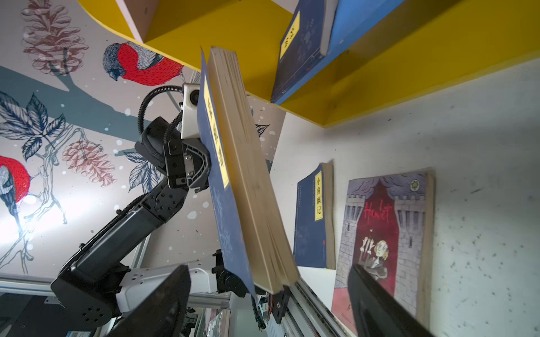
To align with the gripper, the shelved navy book at pixel x=314, y=253 must be shifted in the image frame to the left.
Best lateral move for the gripper to clear the whole Hamlet book at pixel x=387, y=234: left.
the depth move for the shelved navy book at pixel x=314, y=253 to reach the whole Hamlet book at pixel x=387, y=234, relative to the camera, is closer
